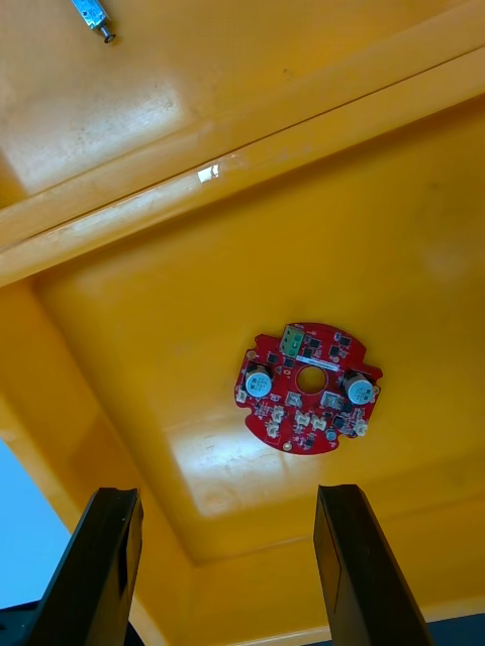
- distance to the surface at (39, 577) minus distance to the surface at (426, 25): 21 centimetres
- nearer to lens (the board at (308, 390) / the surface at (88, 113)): the surface at (88, 113)
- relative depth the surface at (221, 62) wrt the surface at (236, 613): -9 centimetres
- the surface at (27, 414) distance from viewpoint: 22 centimetres
